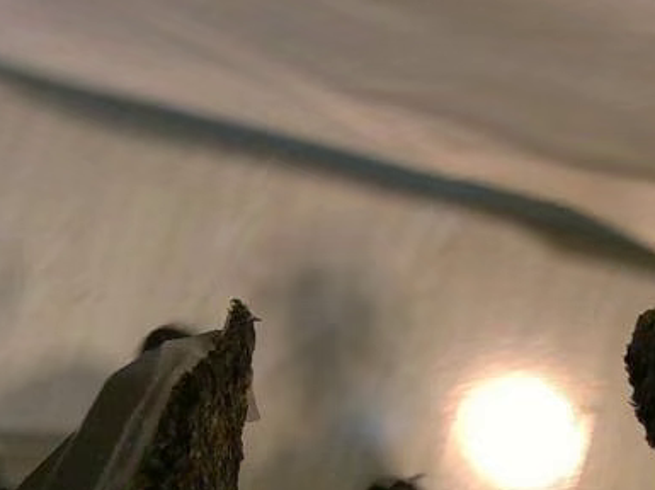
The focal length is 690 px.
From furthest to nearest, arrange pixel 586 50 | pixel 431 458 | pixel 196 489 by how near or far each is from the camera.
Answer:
pixel 431 458, pixel 586 50, pixel 196 489

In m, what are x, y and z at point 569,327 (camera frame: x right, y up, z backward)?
(0.224, -0.077, -0.621)

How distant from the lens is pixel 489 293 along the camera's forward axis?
0.63m

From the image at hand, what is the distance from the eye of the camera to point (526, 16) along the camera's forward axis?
0.900 feet

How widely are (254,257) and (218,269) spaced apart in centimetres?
3.5

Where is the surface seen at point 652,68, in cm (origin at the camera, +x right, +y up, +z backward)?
(13.3, 7.2, -27.7)

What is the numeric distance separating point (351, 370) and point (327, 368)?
2.2 cm

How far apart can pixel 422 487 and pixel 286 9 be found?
43.4cm

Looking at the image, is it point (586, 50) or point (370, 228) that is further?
point (370, 228)

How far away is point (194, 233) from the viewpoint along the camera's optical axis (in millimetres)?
662

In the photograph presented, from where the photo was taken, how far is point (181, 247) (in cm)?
65.9

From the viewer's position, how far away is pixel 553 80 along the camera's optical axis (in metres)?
0.30

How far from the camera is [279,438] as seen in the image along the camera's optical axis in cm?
61.5

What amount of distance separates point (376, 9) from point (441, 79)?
0.166 feet

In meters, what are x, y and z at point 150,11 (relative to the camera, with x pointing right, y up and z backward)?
(-0.086, 0.114, -0.352)

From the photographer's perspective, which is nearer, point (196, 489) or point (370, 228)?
point (196, 489)

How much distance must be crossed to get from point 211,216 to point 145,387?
594 mm

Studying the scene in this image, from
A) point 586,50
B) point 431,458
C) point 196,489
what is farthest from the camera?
point 431,458

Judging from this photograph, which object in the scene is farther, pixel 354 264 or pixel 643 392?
pixel 354 264

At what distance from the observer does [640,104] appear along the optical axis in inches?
11.79

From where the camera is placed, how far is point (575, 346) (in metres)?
0.62

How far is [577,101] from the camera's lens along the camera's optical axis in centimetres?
31.2

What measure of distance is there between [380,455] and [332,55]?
38.9cm
